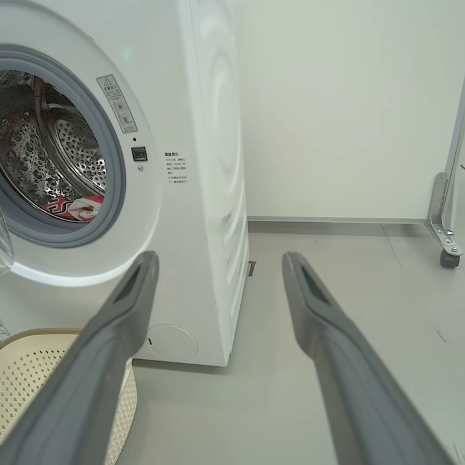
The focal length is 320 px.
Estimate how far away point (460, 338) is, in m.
0.659
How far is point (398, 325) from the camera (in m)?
0.715
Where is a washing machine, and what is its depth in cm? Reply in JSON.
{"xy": [80, 91], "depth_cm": 42.7}
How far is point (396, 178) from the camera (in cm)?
93.0
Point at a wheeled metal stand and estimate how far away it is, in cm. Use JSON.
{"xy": [450, 254], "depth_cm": 84.7}
